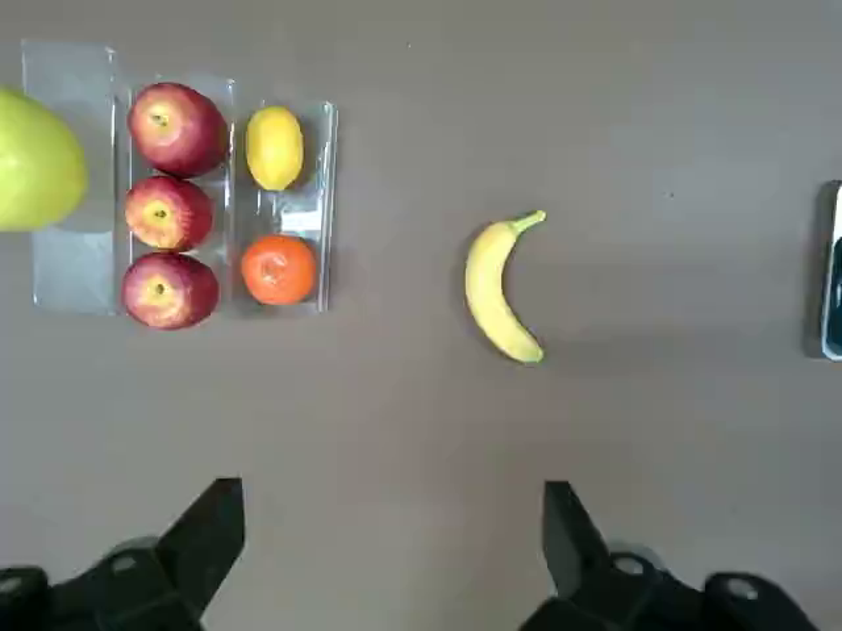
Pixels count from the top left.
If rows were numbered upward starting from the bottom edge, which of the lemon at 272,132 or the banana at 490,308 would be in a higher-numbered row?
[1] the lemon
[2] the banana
[1]
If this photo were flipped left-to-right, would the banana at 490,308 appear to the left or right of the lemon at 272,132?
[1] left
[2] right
[1]
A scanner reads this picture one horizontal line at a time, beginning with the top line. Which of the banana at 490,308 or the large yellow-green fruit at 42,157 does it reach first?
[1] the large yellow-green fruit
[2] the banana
[1]
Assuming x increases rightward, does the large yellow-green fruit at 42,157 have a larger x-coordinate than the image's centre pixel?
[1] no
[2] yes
[1]
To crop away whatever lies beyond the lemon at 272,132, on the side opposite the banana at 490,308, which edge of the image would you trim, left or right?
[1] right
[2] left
[2]
